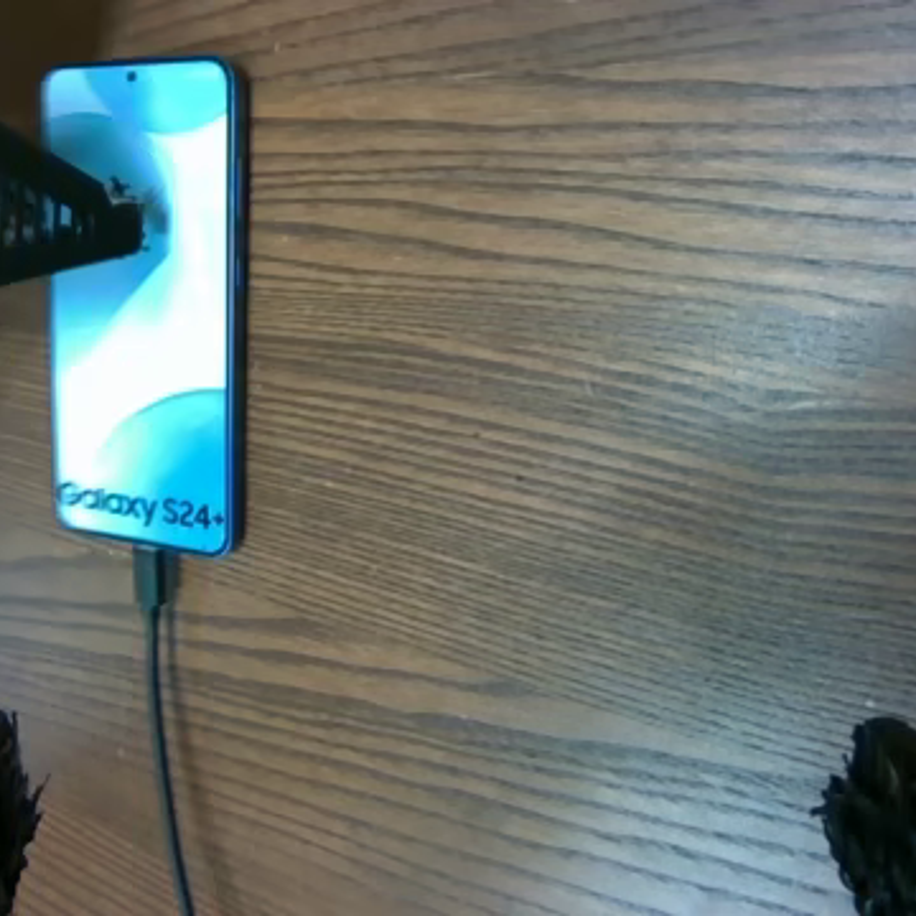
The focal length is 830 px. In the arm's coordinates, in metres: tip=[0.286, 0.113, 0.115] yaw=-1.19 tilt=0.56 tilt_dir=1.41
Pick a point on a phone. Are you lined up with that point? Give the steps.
Phone: at (143, 115)
Going straight down, the gripper lands at: (692, 528)
Error right in the image ≈ -0.173 m
Error up in the image ≈ 0.114 m
Image right, in the arm's axes = (cos(yaw), sin(yaw)) = (cos(-1.19), sin(-1.19)) = (0.372, -0.928)
Image up, in the arm's axes = (-sin(yaw), cos(yaw)) = (0.928, 0.372)
Move = error right × image right + error up × image up = -0.173 × (0.372, -0.928) + 0.114 × (0.928, 0.372) = (0.041, 0.203) m
Goal = tip + move = (0.286, 0.113) + (0.041, 0.203) = (0.327, 0.316) m
Length of the move = √(0.041² + 0.203²) = 0.207 m
Lined up (within 0.02 m)? 0.207 ≥ 0.02, so no
